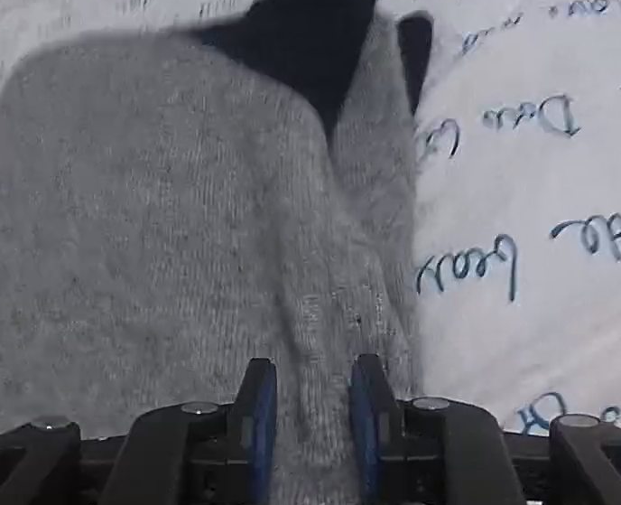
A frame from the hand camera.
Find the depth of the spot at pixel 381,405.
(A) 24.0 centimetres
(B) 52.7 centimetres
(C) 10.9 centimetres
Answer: C
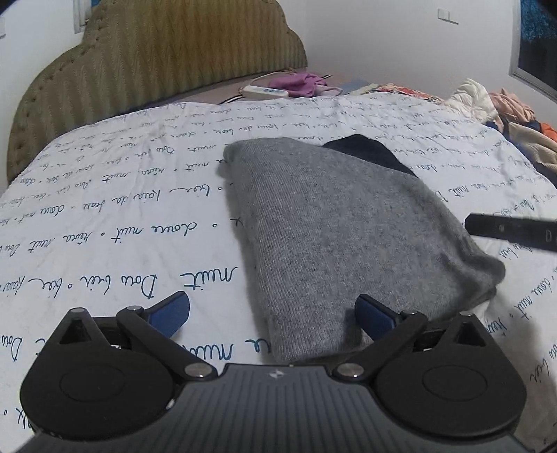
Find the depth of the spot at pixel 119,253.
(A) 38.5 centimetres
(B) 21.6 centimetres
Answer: B
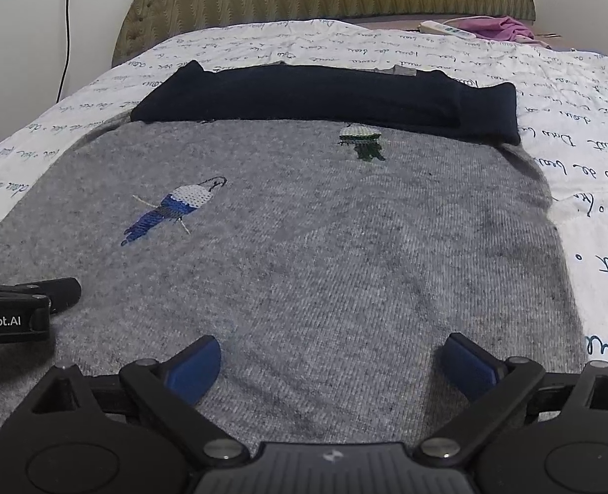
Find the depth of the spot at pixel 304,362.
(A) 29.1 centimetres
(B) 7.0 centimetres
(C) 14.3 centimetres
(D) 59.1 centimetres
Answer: C
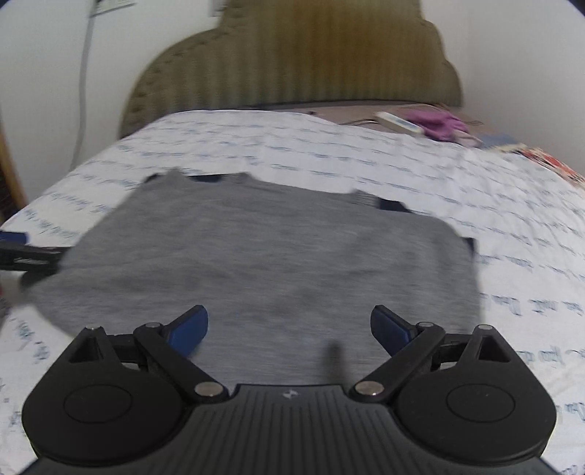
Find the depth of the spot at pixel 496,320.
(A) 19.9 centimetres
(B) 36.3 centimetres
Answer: A
